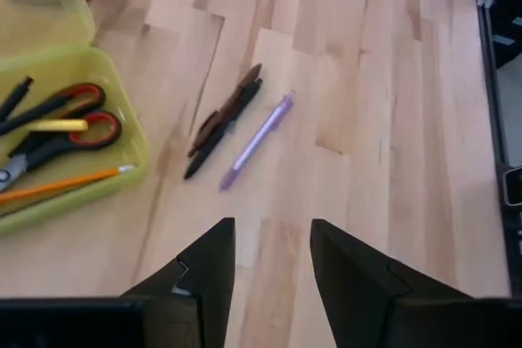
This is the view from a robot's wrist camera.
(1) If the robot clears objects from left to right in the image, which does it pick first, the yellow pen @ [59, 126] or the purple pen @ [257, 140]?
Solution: the yellow pen
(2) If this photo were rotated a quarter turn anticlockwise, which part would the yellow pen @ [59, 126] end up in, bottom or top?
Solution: bottom
